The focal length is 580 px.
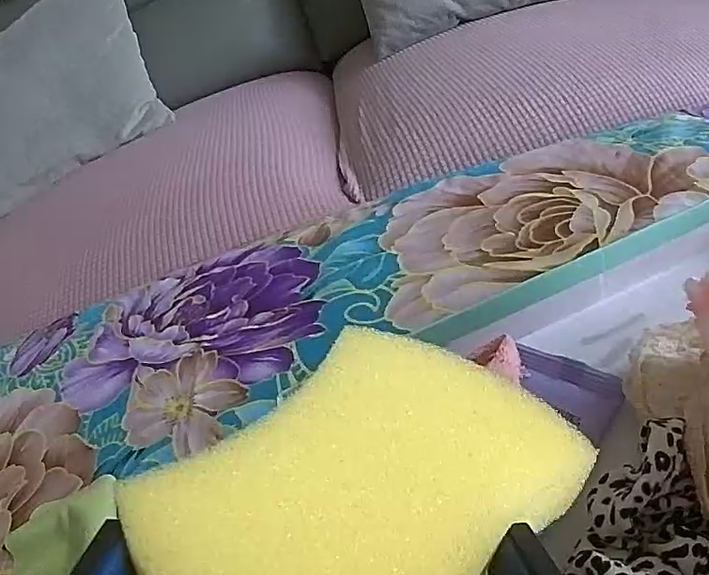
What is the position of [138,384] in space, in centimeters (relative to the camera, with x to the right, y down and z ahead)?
(-14.0, 6.1, 35.3)

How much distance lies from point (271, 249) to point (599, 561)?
329 mm

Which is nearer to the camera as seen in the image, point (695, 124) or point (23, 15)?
point (695, 124)

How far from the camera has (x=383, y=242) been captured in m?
0.381

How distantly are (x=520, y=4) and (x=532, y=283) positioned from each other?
60.2 cm

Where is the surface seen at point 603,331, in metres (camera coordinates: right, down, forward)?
(0.118, 0.018, 0.256)

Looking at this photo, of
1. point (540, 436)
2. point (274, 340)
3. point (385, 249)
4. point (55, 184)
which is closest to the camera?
point (540, 436)

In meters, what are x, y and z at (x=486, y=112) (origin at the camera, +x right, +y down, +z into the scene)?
(0.122, -0.163, 0.505)

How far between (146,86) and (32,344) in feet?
1.704

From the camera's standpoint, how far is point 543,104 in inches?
19.01

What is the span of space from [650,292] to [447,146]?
0.891 feet

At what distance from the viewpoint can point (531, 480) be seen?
117 millimetres

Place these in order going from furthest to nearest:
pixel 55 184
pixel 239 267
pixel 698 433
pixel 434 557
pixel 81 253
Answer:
pixel 55 184, pixel 81 253, pixel 239 267, pixel 698 433, pixel 434 557

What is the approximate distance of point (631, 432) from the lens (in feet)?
0.679

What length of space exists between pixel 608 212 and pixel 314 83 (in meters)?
0.655

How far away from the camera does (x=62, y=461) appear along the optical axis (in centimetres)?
32.0

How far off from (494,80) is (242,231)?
29.1 centimetres

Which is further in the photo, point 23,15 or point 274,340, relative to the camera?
point 23,15

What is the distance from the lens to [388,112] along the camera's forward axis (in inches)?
23.31

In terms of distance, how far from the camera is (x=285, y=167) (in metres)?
0.577

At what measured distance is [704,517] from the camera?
0.158m

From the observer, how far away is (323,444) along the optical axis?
0.118m
